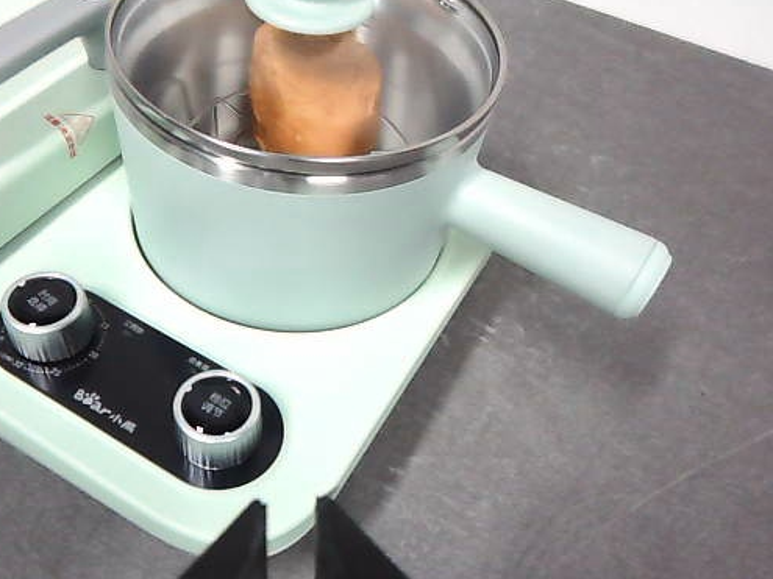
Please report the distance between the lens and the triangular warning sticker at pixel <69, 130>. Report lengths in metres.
About 0.330 metres

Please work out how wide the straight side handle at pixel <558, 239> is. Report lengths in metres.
About 0.028 metres

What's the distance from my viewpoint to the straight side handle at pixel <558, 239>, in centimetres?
About 26.5 centimetres

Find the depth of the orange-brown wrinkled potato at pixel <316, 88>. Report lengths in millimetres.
About 276 millimetres

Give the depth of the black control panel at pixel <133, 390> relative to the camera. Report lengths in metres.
About 0.282 metres

